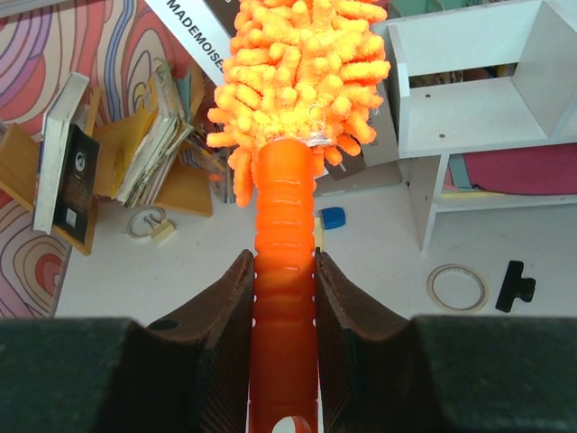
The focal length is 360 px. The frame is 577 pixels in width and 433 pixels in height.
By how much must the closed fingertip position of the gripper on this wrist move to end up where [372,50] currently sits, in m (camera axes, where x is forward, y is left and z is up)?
(0.002, -0.038, 0.089)

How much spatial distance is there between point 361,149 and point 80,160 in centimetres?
47.0

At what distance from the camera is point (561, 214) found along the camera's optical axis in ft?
2.123

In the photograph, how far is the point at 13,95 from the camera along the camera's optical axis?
71.3cm

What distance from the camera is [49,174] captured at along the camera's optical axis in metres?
0.575

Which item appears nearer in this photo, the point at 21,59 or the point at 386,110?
the point at 386,110

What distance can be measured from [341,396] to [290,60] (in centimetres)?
12.4

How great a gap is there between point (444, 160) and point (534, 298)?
28.9cm

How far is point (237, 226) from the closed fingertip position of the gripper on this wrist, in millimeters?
630

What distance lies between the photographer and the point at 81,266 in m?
0.780

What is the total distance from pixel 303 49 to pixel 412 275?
55.3cm

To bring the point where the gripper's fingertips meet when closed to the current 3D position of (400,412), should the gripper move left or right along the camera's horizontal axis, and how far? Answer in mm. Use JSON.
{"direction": "right", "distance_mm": 17}

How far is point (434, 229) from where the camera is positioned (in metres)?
0.676

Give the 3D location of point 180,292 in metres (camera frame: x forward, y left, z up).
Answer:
(0.691, 0.211, -0.150)

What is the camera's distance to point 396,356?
0.045 meters

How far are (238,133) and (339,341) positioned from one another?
0.111 meters

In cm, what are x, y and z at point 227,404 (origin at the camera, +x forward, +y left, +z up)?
(7.5, 1.3, -4.0)

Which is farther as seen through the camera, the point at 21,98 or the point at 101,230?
the point at 101,230

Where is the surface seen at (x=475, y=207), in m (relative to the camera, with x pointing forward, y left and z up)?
(0.551, -0.293, 0.013)

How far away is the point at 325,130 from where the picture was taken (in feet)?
0.498

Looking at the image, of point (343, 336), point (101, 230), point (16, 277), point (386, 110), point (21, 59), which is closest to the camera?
point (343, 336)

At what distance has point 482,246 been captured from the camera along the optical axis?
636mm

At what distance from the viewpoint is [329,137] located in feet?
0.507

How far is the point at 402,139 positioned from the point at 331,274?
1.249ft

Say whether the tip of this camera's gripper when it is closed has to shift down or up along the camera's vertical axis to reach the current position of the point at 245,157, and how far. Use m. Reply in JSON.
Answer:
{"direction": "up", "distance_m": 0.046}

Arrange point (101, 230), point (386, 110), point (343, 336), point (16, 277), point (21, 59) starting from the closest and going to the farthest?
point (343, 336)
point (386, 110)
point (21, 59)
point (16, 277)
point (101, 230)
